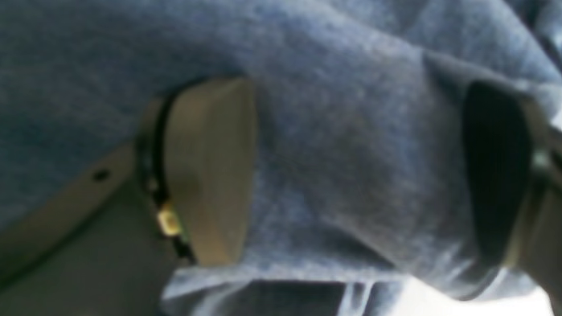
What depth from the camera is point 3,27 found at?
125 millimetres

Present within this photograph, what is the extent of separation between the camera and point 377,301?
11.6 cm

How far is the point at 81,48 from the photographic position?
0.400 ft

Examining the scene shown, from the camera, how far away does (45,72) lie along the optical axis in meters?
0.12

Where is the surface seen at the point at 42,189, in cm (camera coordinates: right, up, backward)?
(-6.1, -0.8, -12.8)

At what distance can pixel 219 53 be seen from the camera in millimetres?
113

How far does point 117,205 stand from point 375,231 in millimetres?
53

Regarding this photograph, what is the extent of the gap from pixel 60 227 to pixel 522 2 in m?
0.14

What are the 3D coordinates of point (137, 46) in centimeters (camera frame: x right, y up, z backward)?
(-3.6, 2.9, -11.9)

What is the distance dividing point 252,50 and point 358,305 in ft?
0.23

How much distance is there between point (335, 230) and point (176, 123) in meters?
0.04

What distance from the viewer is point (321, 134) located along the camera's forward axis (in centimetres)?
10.5

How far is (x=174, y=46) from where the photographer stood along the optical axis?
11.6cm

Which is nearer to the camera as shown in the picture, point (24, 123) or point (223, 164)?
point (223, 164)

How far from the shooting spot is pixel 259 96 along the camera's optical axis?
110mm

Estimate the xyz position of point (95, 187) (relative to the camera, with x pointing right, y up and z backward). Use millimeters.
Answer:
(-31, -5, -81)

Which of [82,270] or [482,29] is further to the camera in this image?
[482,29]

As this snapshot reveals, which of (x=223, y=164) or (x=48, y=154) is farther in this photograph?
(x=48, y=154)

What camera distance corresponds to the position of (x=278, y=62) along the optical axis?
0.353 ft

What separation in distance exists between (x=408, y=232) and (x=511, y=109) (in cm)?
3.4

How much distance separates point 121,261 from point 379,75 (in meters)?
0.07
